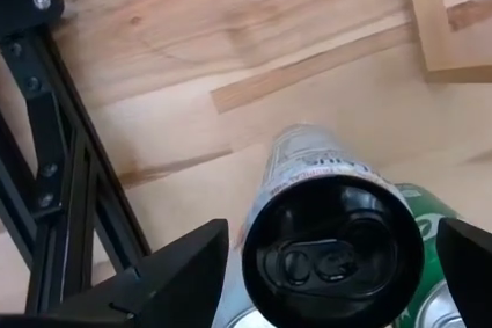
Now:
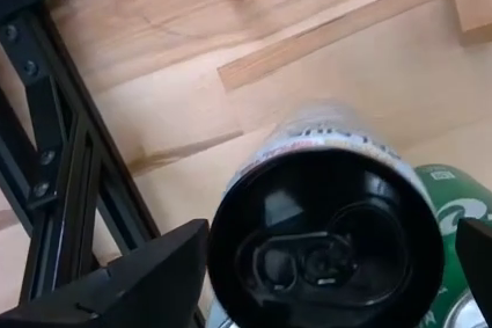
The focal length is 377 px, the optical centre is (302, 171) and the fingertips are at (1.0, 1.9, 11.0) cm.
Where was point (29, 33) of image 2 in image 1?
[33, 50]
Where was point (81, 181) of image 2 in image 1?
[81, 193]
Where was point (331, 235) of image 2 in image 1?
[339, 241]
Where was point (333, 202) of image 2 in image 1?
[342, 216]
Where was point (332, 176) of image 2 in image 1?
[341, 196]
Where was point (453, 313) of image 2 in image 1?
[424, 306]
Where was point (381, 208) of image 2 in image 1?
[378, 220]
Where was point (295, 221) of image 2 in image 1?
[311, 231]
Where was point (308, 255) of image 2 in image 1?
[321, 257]
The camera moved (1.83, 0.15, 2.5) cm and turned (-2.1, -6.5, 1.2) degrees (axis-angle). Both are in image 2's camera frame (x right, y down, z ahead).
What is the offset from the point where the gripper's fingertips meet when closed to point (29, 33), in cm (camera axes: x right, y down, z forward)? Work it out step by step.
In image 1: (33, 50)
Lens distortion: small
Without the rotation = (33, 50) rotated by (2.1, 6.5, -1.2) degrees = (88, 49)
Disparity in x = 88 - 29 = 59 px
Pixels from centre = 88 - 302 = -214 px
Depth = (focal length × move right - pixels from centre × move ahead) / disparity = (377 × 1.83 - (-214) × 2.5) / 59 = (689.91 - (-535)) / 59 = 1224.91 / 59 = 20.8 cm
Right of the camera ≈ -15.3 cm
Down from the camera ≈ -7.7 cm
From the fingertips = (right, down, depth) - fingertips = (-15.3, -7.7, 20.8) - (1.0, 1.9, 11.0) = (-16.3, -9.6, 9.8) cm
Between the fingers? no
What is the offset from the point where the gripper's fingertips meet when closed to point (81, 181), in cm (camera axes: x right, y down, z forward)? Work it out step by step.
In image 1: (81, 193)
Lens distortion: small
Without the rotation = (81, 193) rotated by (2.1, 6.5, -1.2) degrees = (136, 182)
Disparity in x = 136 - 81 = 55 px
Pixels from centre = 136 - 302 = -166 px
Depth = (focal length × move right - pixels from centre × move ahead) / disparity = (377 × 1.83 - (-166) × 2.5) / 55 = (689.91 - (-415)) / 55 = 1104.91 / 55 = 20.1 cm
Right of the camera = (x - centre x) × depth / focal length = (81 - 302) × 20.1 / 377 = -11.8 cm
Down from the camera = (y - centre y) × depth / focal length = (181 - 171) × 20.1 / 377 = 0.5 cm
From the fingertips = (right, down, depth) - fingertips = (-11.8, 0.5, 20.1) - (1.0, 1.9, 11.0) = (-12.8, -1.4, 9.1) cm
Between the fingers? no
